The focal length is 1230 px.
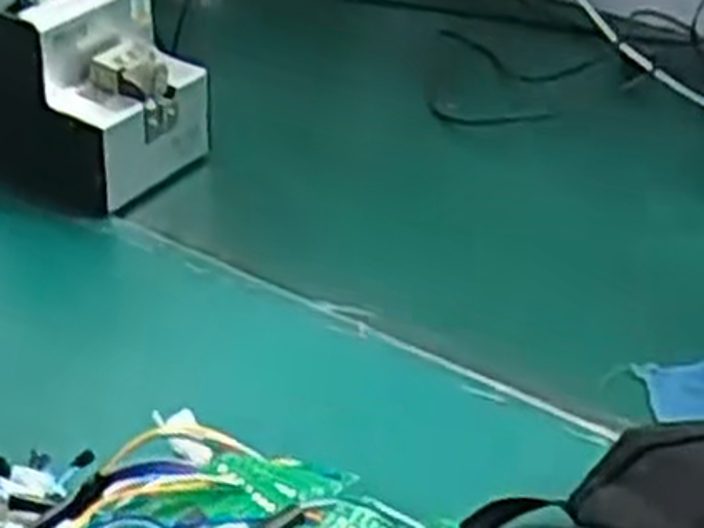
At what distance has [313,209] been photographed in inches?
42.21

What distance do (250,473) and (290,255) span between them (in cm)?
53.1

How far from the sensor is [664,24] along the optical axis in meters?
1.287

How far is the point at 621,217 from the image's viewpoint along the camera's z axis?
1019 mm

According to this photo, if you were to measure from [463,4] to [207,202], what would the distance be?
1.509 ft

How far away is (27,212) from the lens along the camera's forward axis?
3.236 ft

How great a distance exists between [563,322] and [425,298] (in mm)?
114

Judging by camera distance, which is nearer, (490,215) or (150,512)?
(150,512)

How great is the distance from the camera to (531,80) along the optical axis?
1.176 m

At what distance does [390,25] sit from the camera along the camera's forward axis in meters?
1.274

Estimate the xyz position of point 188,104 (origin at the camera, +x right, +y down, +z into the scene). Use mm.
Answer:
(-135, -132, 1015)

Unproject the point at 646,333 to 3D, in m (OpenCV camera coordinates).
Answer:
(0.238, 0.056, 0.995)

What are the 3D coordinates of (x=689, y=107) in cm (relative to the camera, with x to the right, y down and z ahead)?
(31.1, -14.4, 113.4)

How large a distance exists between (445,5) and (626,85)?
27.1cm

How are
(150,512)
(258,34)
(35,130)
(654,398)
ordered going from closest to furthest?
(150,512) → (654,398) → (35,130) → (258,34)

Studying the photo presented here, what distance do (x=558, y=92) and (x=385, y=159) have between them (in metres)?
0.184

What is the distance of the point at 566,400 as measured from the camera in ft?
2.640

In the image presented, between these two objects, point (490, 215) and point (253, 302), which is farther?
point (490, 215)

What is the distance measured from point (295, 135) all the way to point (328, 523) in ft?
2.177

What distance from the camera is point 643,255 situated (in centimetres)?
99.4

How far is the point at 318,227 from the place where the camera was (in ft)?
3.499

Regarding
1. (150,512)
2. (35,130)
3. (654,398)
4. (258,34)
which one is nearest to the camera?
(150,512)

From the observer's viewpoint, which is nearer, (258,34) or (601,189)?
(601,189)
